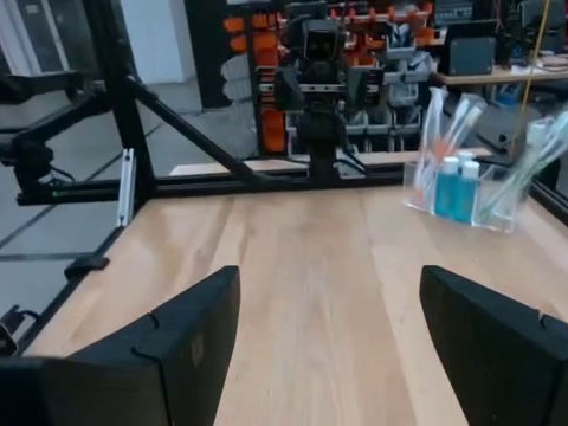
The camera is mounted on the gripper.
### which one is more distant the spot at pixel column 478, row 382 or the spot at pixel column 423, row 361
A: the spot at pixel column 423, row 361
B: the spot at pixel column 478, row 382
A

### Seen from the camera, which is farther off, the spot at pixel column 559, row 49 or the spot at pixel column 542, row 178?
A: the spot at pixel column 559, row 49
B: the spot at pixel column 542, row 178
A

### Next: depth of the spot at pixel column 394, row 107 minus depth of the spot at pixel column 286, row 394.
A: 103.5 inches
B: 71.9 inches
B

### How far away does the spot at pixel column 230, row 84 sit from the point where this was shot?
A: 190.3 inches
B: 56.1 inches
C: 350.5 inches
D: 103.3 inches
D

